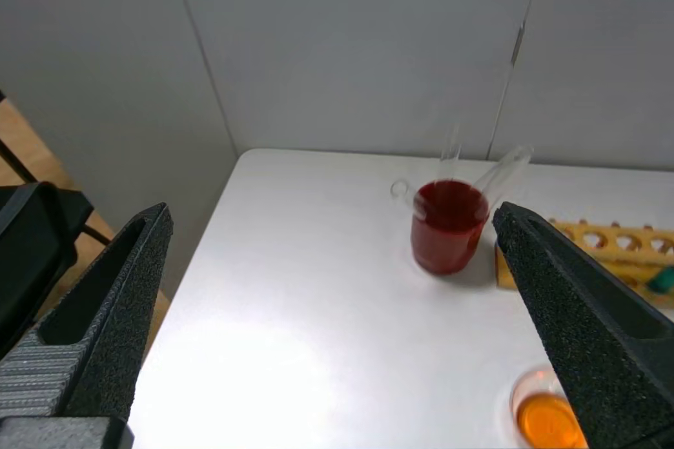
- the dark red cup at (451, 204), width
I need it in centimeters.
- 7.1 centimeters
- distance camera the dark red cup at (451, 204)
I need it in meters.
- 0.495 meters
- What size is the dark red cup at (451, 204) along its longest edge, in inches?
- 4.4 inches
